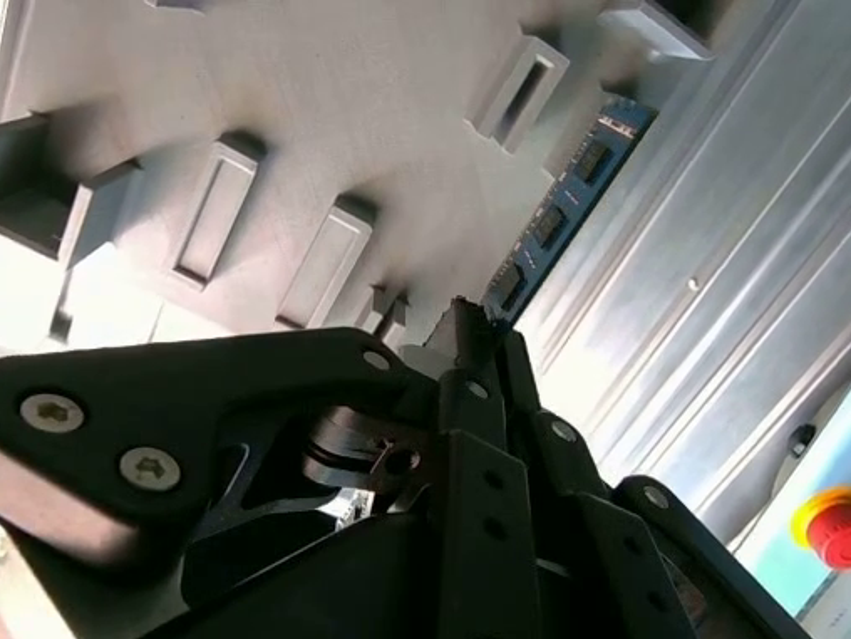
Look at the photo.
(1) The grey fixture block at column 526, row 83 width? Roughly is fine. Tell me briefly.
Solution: 2 centimeters or so.
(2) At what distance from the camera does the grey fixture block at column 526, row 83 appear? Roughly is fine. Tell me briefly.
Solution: Looks like 22 centimeters.
